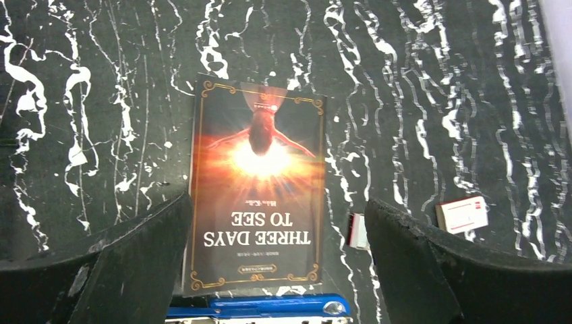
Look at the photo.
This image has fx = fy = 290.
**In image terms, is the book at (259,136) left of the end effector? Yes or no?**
yes

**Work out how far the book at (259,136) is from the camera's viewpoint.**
approx. 12.0 inches

